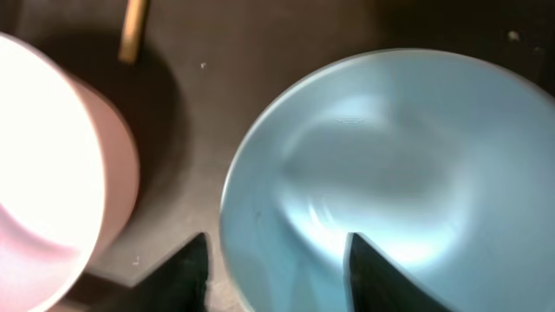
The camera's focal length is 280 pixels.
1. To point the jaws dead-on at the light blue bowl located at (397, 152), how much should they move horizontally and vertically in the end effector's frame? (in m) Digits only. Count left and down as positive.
(-0.062, -0.014)
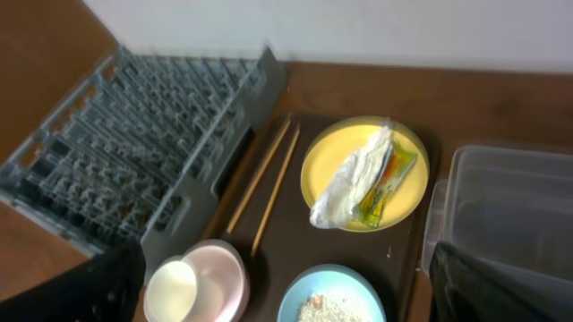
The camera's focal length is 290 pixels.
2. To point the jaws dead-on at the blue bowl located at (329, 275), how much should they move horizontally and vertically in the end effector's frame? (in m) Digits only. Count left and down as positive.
(-0.057, 0.218)
